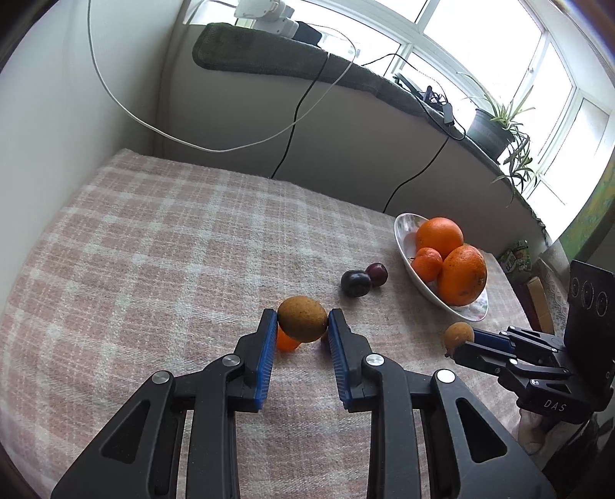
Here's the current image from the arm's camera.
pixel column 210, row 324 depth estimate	0.147 metres
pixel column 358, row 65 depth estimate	0.294 metres
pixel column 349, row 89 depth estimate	0.316 metres
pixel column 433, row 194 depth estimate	0.485 metres
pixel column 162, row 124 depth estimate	0.327 metres
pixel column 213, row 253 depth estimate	0.188 metres
